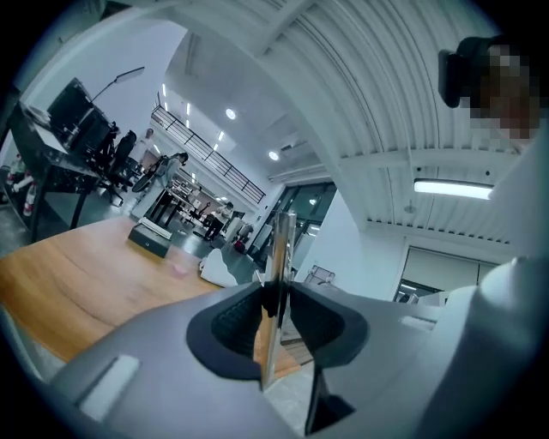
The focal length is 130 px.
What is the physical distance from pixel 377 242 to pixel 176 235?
14.602ft

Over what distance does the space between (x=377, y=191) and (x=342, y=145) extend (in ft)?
3.47

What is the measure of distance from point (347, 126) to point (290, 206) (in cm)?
456.1

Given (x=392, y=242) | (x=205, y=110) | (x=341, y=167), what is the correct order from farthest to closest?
(x=205, y=110) > (x=392, y=242) > (x=341, y=167)

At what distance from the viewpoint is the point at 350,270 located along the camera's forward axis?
99.27 inches

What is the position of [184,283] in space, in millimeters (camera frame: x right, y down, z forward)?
(-461, 328, 545)

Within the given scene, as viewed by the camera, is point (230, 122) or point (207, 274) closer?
point (207, 274)

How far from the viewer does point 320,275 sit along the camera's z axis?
2.88 metres

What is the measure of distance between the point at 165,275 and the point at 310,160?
5.70m

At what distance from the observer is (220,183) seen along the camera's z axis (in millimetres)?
5875

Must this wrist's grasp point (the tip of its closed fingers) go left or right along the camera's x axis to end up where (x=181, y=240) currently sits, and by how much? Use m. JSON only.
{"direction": "left", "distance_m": 1.959}

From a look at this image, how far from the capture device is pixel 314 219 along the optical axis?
4.51 meters

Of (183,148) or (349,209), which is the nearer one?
(349,209)

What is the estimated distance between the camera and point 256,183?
22.754 feet

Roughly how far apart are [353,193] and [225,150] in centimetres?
596.5

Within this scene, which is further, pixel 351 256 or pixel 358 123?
pixel 351 256

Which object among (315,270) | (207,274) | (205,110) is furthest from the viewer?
(205,110)

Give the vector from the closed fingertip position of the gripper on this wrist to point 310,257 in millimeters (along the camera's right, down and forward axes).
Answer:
(1003, 995, 3277)

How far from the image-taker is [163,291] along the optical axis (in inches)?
15.32

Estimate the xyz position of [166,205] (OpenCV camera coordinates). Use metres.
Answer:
(-2.244, -0.297, 2.251)

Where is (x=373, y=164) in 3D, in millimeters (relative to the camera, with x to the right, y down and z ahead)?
(1312, -731, 1382)

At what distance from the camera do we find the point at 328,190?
4.77 m

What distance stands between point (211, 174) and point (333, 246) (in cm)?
579.0

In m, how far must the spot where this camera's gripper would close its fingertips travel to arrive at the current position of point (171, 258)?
0.88

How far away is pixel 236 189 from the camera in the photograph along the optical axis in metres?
6.38

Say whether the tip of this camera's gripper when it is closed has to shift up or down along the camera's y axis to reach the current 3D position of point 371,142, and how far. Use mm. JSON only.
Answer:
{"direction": "up", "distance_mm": 1023}

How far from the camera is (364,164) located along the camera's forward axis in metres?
1.47
